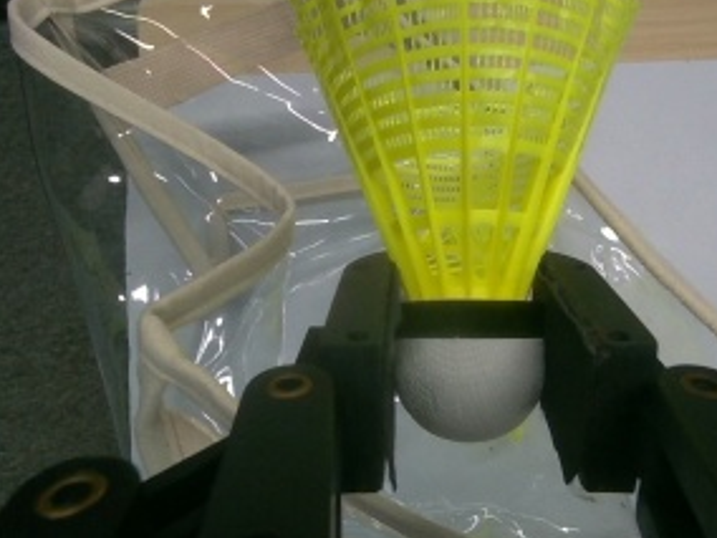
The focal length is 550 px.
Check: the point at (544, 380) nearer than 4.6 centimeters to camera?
nope
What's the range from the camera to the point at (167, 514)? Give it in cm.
6.6
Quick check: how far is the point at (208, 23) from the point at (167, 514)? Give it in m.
0.255
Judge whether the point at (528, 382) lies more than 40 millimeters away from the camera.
yep
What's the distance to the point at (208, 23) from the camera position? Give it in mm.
269
